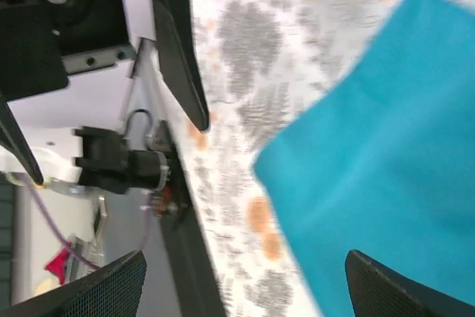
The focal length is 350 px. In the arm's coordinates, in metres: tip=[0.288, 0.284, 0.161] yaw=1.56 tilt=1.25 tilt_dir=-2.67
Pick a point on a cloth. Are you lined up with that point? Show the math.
Cloth: pixel (406, 169)
Going straight down, the gripper lands at: (413, 256)
Gap right in the picture ≈ -0.001 m
Gap up in the picture ≈ 0.057 m
Picture right, in the arm's axes = (cos(yaw), sin(yaw)) = (cos(1.56), sin(1.56)) = (0.011, 1.000)
Picture up, in the arm's axes = (-sin(yaw), cos(yaw)) = (-1.000, 0.011)
Move = gap right × picture right + gap up × picture up = -0.001 × (0.011, 1.000) + 0.057 × (-1.000, 0.011) = (-0.057, 0.000) m
Target = tip + move = (0.288, 0.284) + (-0.057, 0.000) = (0.231, 0.284) m
Distance to move = √((-0.057)² + 0.000²) = 0.057 m
Lined up (within 0.02 m)? 0.057 ≥ 0.02, so no
